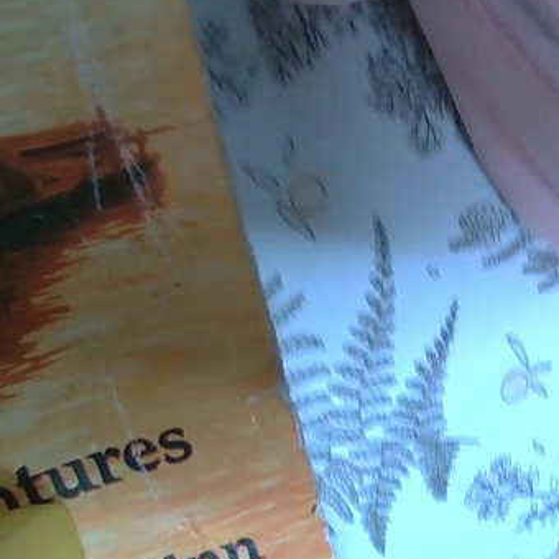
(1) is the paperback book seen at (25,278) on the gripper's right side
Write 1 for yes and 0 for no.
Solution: 0
